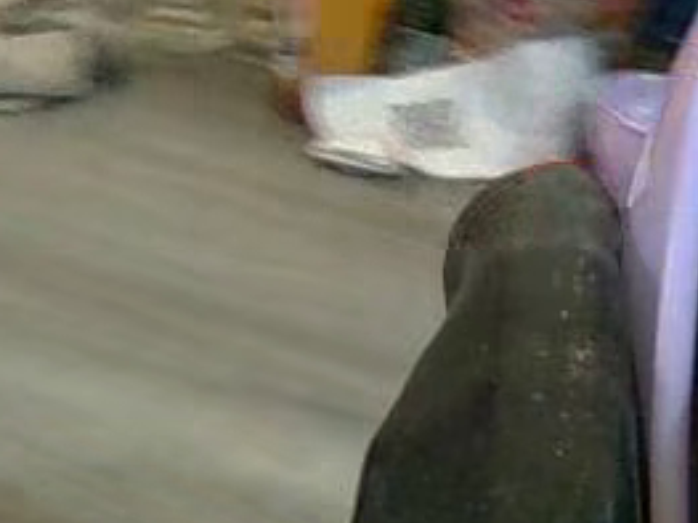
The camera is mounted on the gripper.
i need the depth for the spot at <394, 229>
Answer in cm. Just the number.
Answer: 51.2
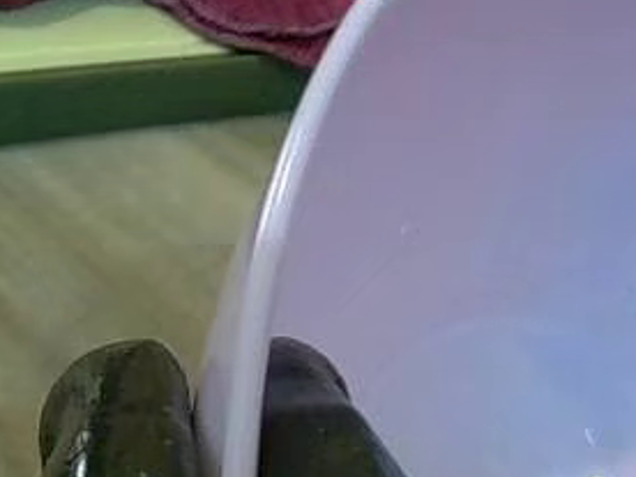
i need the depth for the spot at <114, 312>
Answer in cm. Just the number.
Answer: 24.7
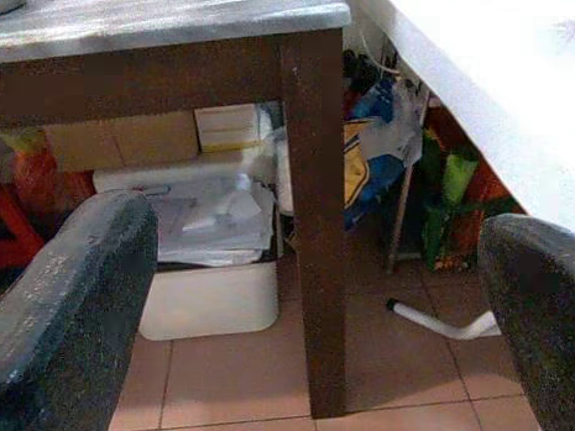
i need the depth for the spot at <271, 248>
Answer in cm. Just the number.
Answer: 94.5
